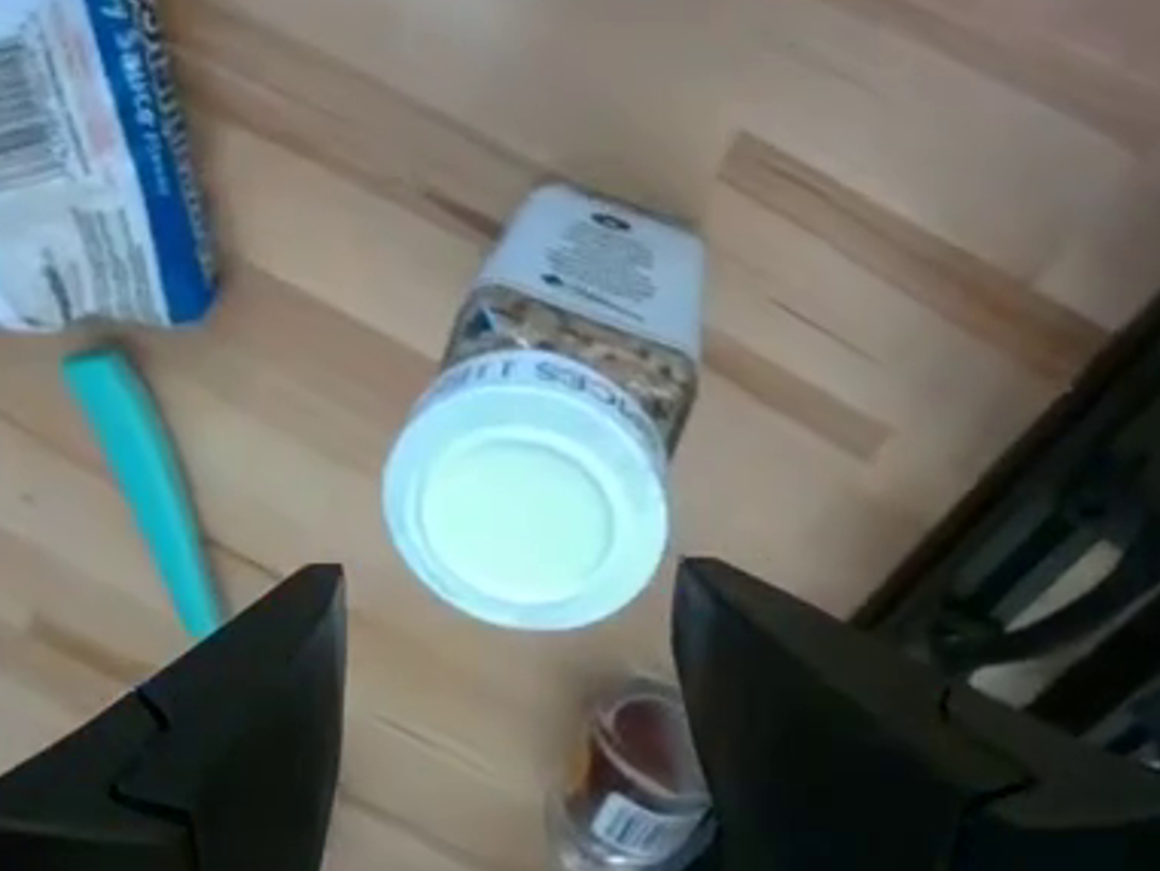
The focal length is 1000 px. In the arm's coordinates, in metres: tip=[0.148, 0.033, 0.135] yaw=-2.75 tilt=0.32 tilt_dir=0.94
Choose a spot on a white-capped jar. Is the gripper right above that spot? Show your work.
White-capped jar: pixel (552, 415)
Where the gripper would land: (588, 442)
Offset right in the image: about -0.006 m
Offset up in the image: about 0.004 m
Image right, in the arm's axes = (cos(yaw), sin(yaw)) = (cos(-2.75), sin(-2.75)) = (-0.924, -0.382)
Image up, in the arm's axes = (-sin(yaw), cos(yaw)) = (0.382, -0.924)
Move = offset right * image right + offset up * image up = -0.006 * (-0.924, -0.382) + 0.004 * (0.382, -0.924) = (0.007, -0.001) m
Target = tip + move = (0.148, 0.033) + (0.007, -0.001) = (0.155, 0.032) m
Length of the move = sqrt(0.007^2 + (-0.001)^2) = 0.007 m
Lined up (within 0.02 m)? 0.007 < 0.02, so yes
